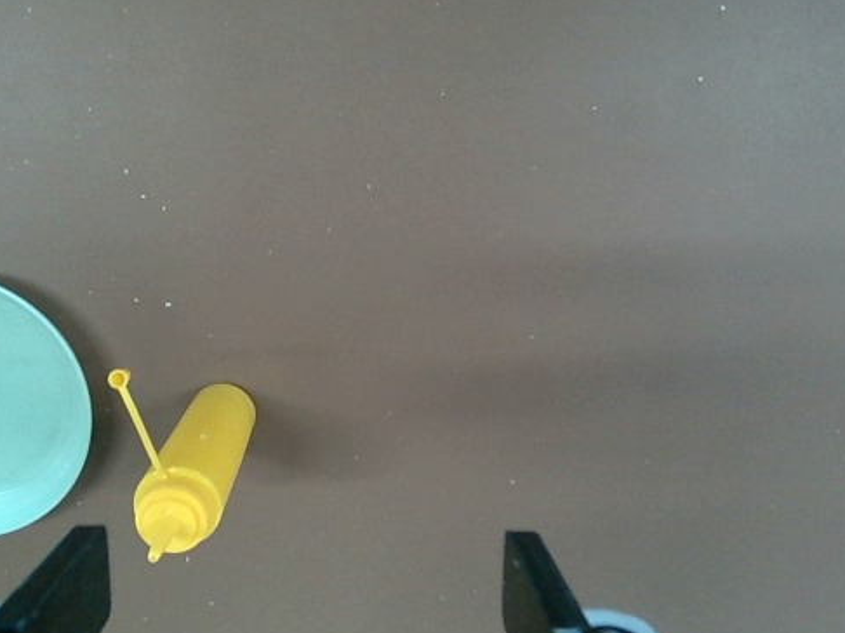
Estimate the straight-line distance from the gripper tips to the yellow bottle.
Around 20 centimeters, I'd say.
